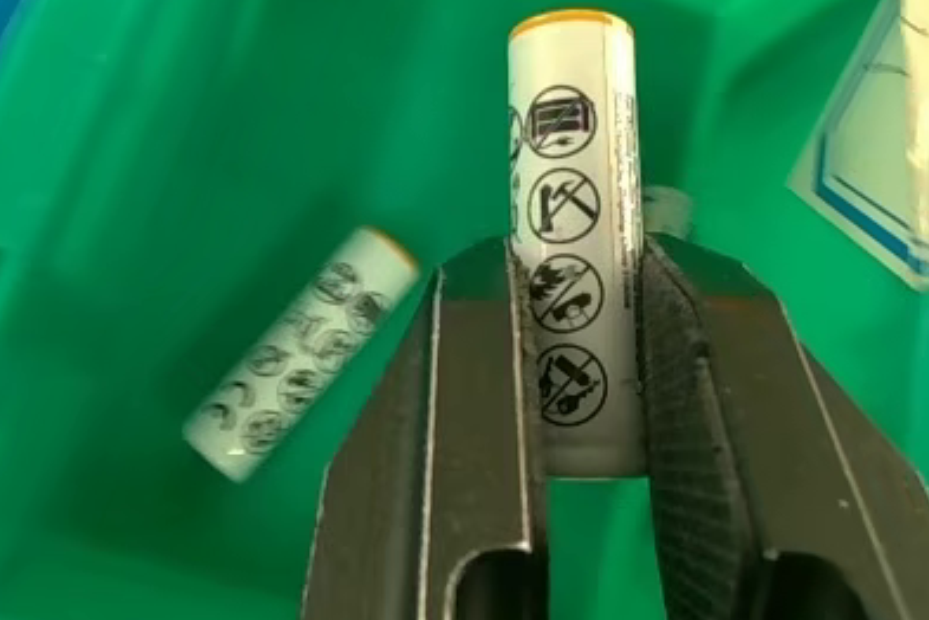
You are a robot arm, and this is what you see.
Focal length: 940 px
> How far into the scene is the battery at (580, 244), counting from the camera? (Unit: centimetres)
9.2 centimetres
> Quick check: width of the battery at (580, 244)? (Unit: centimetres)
1.3 centimetres
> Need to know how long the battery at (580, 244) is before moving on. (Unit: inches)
1.9 inches
